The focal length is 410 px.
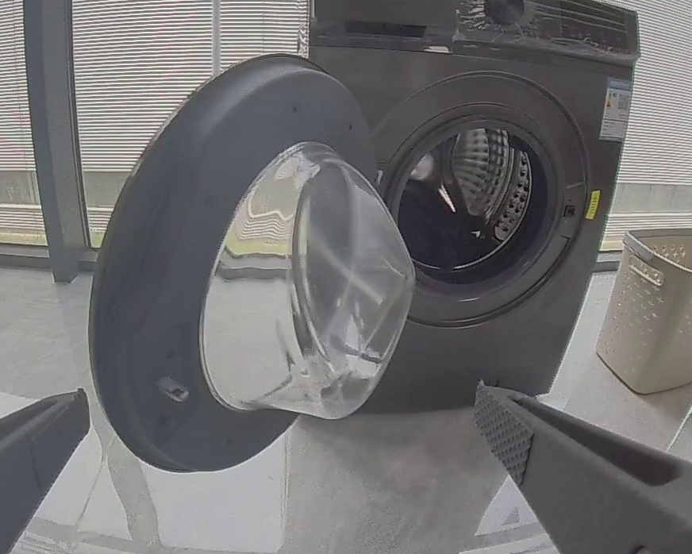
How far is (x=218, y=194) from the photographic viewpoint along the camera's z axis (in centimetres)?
29.0

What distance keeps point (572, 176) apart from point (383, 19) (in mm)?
437

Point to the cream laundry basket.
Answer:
[671,313]

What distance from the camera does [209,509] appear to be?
2.132 feet

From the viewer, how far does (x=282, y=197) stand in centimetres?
34.3

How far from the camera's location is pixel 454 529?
0.68 metres

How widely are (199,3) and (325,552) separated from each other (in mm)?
1332

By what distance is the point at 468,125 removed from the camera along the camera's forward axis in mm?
610

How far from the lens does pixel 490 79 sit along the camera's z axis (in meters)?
0.58

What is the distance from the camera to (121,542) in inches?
22.07

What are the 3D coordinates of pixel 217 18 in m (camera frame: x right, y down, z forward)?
(-0.358, -0.740, 0.995)

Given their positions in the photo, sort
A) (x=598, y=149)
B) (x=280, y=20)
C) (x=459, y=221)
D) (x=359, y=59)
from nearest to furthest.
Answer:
(x=359, y=59) < (x=598, y=149) < (x=459, y=221) < (x=280, y=20)

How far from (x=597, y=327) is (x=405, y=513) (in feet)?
2.93

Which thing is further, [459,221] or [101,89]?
[101,89]

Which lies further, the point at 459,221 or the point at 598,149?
the point at 459,221

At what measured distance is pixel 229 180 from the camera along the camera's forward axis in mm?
295

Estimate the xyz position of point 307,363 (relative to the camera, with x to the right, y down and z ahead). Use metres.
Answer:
(-0.031, 0.073, 0.347)

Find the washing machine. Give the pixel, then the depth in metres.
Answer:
(529, 54), 0.563 metres

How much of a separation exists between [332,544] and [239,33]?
48.66 inches
